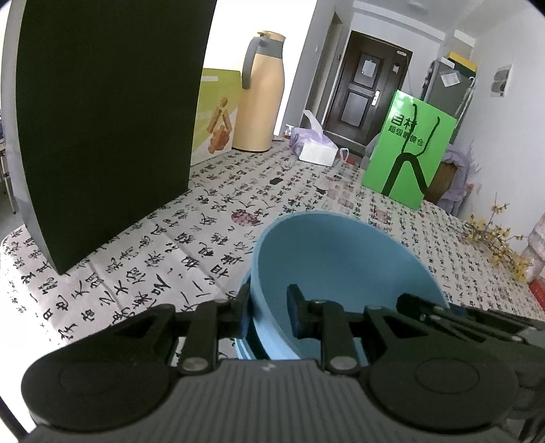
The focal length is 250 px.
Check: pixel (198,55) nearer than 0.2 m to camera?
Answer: nope
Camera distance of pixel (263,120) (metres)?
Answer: About 0.621 m from the camera.
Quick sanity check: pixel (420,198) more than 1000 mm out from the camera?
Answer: nope
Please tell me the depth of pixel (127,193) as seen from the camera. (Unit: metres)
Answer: I'd estimate 0.298 m.
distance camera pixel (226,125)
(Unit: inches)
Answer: Roughly 22.1 in.
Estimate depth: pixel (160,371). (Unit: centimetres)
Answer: 5.3 cm or so.
